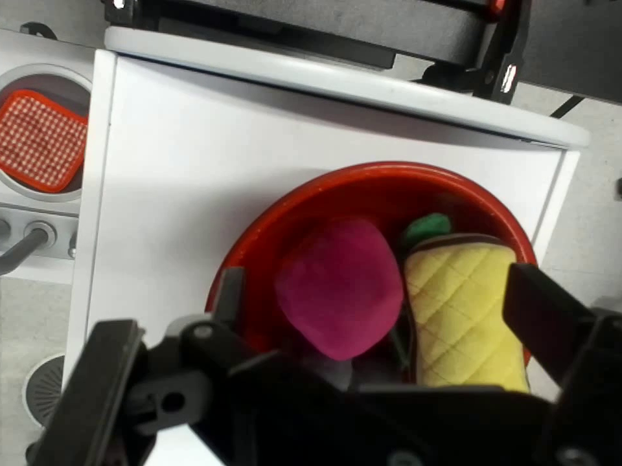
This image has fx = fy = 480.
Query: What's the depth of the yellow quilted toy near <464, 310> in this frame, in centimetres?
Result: around 20.1 cm
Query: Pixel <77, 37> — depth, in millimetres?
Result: around 927 mm
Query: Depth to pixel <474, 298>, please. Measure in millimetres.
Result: around 201 mm
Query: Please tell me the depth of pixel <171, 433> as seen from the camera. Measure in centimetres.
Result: around 27.9 cm
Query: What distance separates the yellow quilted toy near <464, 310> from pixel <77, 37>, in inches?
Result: around 39.1 in
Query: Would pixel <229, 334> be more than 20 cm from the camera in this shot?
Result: no
